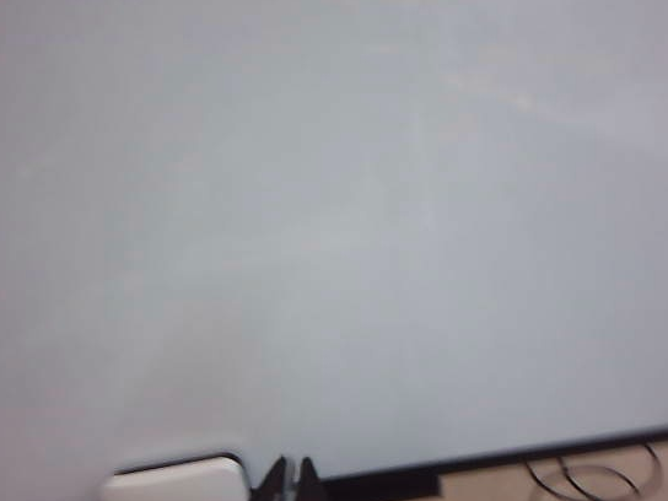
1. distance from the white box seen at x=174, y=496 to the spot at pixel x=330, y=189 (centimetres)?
~30.4 centimeters
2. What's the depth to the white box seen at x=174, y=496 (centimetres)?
Around 49.6 centimeters.
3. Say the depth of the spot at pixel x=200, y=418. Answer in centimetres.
About 50.1 centimeters from the camera.
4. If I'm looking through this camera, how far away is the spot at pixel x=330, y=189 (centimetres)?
42.3 centimeters or so.
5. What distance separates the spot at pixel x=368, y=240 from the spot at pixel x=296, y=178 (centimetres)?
approx 7.3 centimeters
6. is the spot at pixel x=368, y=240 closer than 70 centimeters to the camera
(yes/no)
yes
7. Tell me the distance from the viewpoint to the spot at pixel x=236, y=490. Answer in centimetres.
It's 49.6 centimeters away.
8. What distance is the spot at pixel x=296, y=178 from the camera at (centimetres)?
Roughly 42.3 centimeters from the viewpoint.
